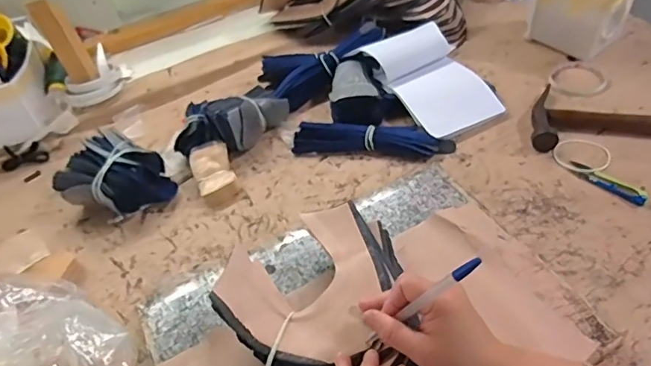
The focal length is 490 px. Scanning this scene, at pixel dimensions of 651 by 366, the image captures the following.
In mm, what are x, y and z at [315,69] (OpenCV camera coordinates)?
(-14, -182, 796)

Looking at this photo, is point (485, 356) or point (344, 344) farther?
point (344, 344)

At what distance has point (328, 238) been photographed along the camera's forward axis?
50.9 cm

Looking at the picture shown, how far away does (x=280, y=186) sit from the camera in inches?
26.61

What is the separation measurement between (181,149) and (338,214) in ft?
0.981

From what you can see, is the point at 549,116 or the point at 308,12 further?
the point at 308,12

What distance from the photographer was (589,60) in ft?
2.455

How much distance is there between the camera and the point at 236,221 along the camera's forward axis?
0.642 metres

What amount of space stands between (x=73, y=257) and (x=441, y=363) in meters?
0.472

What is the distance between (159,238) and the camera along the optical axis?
643mm

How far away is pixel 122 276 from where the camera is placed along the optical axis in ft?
1.995

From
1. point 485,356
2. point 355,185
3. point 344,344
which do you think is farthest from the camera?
point 355,185

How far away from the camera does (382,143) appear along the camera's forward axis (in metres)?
0.679

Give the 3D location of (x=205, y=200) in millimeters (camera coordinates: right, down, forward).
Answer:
(-157, 23, 663)

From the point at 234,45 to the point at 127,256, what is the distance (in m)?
0.449

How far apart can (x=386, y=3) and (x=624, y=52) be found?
39.8 cm

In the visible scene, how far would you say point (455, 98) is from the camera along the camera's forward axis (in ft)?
2.367

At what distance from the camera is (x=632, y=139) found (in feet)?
2.071

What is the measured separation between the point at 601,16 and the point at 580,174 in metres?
0.282

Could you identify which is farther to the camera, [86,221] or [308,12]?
[308,12]

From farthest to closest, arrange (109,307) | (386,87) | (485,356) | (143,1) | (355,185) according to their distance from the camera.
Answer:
(143,1), (386,87), (355,185), (109,307), (485,356)

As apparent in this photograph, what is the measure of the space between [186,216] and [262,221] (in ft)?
0.345

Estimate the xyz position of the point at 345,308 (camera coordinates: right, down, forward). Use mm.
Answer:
(20, 118, 457)
